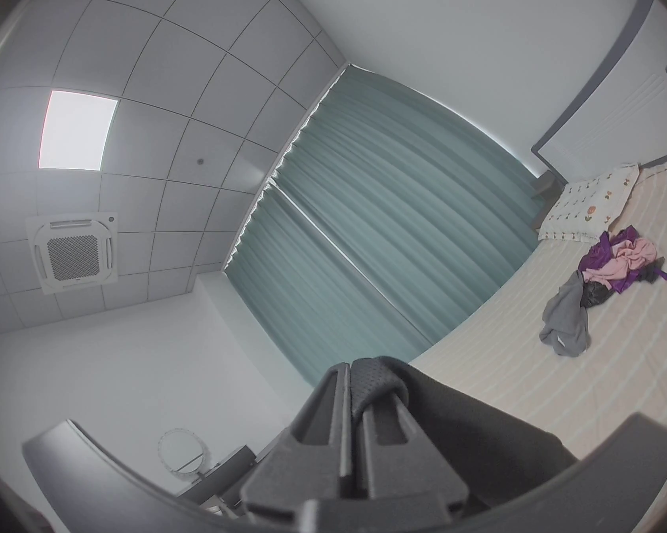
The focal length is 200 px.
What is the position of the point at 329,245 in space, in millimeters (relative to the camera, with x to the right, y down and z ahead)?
(-40, -220, 2118)

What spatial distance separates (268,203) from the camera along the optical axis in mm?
2462

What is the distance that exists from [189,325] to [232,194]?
1852 mm

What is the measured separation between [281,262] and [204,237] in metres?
1.051

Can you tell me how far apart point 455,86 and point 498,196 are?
934 mm

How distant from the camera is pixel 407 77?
1.336 m

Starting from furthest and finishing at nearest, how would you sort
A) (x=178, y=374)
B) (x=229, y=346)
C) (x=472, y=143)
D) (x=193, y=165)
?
(x=229, y=346), (x=178, y=374), (x=193, y=165), (x=472, y=143)

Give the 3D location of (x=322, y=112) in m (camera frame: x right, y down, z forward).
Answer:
(-0.145, -1.710, 1.957)

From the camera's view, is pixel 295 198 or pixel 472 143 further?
pixel 295 198

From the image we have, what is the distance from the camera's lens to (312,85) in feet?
5.688

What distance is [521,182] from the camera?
1.207 metres

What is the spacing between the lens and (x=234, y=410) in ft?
6.661

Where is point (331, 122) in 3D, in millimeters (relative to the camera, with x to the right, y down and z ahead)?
(-43, -1552, 1924)

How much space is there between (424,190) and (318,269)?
1325mm

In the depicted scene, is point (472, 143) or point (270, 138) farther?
point (270, 138)

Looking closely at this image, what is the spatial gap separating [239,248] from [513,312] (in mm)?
3086

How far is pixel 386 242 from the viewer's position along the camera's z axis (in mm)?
1832

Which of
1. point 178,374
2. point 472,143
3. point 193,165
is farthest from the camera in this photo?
point 178,374

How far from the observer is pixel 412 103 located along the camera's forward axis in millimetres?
1520

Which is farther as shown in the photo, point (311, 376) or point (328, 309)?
point (311, 376)

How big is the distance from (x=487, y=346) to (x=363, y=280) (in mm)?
1293

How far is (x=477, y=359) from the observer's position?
2.616ft

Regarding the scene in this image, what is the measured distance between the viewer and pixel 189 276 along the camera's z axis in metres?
2.616
